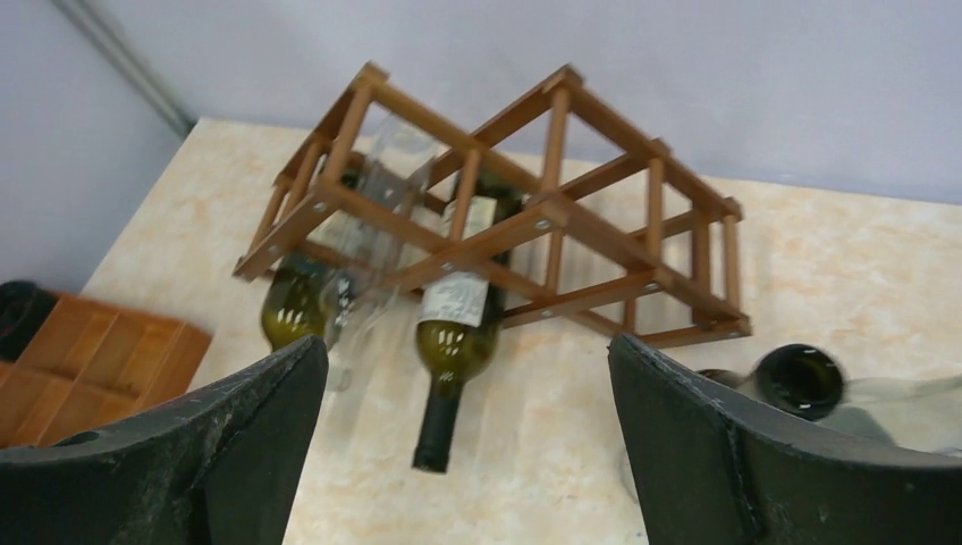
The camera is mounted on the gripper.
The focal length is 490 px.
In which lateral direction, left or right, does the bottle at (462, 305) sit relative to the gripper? left
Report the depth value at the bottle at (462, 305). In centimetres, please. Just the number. 40.9
